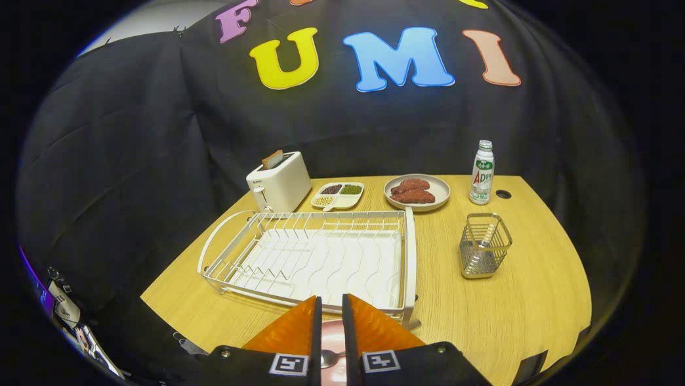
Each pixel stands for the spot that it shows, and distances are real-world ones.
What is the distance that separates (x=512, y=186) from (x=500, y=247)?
0.50m

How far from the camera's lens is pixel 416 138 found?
2.412 ft

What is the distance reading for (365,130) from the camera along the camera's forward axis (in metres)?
0.77

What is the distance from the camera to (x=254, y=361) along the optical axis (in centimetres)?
5.2

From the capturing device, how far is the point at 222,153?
36.44 inches

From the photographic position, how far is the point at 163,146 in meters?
0.71

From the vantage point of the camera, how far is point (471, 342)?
0.20 m

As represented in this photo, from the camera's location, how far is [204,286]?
0.40m

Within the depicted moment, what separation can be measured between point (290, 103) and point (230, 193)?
24.58 inches

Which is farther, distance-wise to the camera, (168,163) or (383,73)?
(168,163)

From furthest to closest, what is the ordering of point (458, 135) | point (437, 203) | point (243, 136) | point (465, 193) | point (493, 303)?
1. point (243, 136)
2. point (458, 135)
3. point (465, 193)
4. point (437, 203)
5. point (493, 303)

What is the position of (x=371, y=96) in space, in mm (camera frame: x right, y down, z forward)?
(107, -401, 698)

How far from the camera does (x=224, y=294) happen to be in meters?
0.37

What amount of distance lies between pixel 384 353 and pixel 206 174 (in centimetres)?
115.3

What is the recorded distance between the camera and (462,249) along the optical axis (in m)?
0.36

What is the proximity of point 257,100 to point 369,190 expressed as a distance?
622mm

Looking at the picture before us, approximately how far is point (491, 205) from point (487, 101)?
445 mm

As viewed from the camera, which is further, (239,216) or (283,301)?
(239,216)

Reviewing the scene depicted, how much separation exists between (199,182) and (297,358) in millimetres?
1122

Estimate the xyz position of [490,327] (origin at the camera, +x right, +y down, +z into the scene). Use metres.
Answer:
(0.241, 0.230, 0.209)

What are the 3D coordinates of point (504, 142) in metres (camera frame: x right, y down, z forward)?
(0.627, -0.245, 0.634)

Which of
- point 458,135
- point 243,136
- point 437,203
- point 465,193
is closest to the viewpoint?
point 437,203

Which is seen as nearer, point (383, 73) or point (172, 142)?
point (383, 73)
